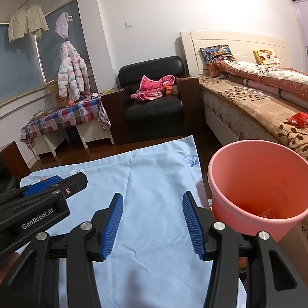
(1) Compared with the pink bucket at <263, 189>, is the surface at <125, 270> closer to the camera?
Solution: yes
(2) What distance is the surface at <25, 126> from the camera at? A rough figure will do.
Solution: It's roughly 156 cm from the lens.
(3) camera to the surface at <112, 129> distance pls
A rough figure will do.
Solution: I'd say 154 cm.
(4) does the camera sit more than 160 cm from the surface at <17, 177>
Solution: no
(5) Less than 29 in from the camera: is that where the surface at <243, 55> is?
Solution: no
